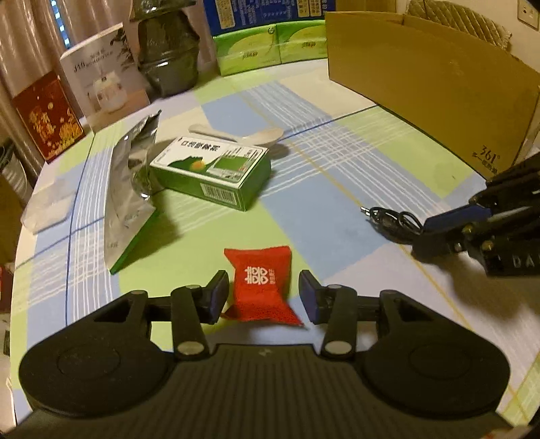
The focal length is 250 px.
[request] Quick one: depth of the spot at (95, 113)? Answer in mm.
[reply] About 349 mm.
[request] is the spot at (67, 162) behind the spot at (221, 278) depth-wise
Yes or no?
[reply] Yes.
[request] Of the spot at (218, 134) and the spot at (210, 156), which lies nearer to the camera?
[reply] The spot at (210, 156).
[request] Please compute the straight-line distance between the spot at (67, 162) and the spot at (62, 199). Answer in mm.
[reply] About 115 mm.
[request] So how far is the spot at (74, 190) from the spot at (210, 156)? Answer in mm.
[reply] About 233 mm.
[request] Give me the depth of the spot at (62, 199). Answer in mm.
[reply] About 263 mm.
